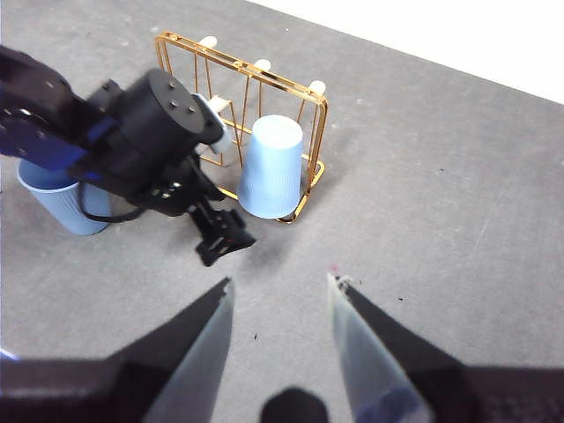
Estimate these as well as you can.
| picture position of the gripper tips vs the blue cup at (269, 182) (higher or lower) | lower |
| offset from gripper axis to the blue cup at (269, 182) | left 2 cm, down 6 cm |
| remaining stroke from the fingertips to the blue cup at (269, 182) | 32 cm |
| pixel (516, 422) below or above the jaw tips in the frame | below |
